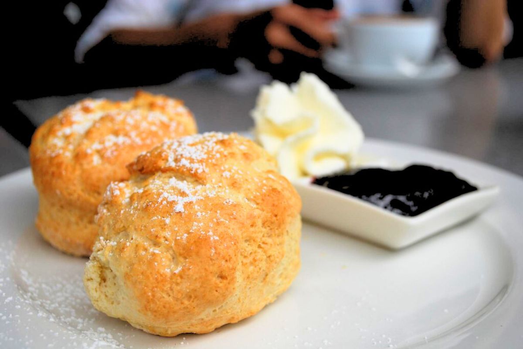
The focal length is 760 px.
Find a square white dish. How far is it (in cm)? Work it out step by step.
Location: (385, 220)
Edges: (302, 213), (486, 207)
Size in the image = √((486 - 302)² + (213 - 207)²) = 184 px
Actual size ≈ 9.1 cm
Distance from the camera = focal length × actual size / size in the image = 760 × 9.1 / 184 = 37.6 cm
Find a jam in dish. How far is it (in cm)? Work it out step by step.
Location: (400, 186)
Edges: (313, 182), (474, 189)
Size in the image = √((474 - 313)² + (189 - 182)²) = 161 px
Actual size ≈ 8.2 cm
Distance from the camera = focal length × actual size / size in the image = 760 × 8.2 / 161 = 38.7 cm
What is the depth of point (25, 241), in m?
0.374
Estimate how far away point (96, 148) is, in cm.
35.9
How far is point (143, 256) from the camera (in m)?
0.300
